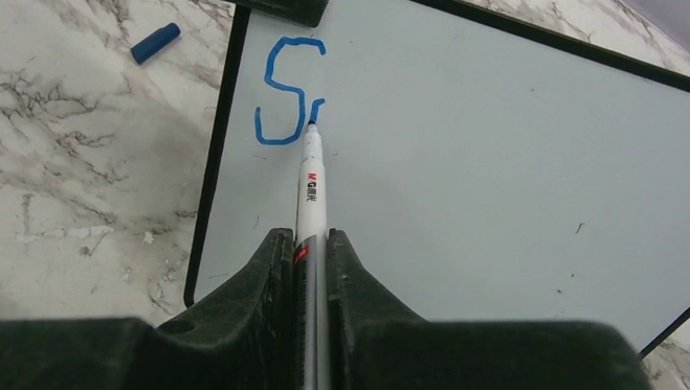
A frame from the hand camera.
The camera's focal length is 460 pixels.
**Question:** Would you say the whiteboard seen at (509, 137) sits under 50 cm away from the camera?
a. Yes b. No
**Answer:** a.

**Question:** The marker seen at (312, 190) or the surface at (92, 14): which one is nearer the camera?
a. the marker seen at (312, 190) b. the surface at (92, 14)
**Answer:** a.

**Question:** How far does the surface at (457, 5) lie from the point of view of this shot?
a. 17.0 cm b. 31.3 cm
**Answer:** a.

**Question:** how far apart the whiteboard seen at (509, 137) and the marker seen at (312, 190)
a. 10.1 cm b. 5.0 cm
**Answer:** a.

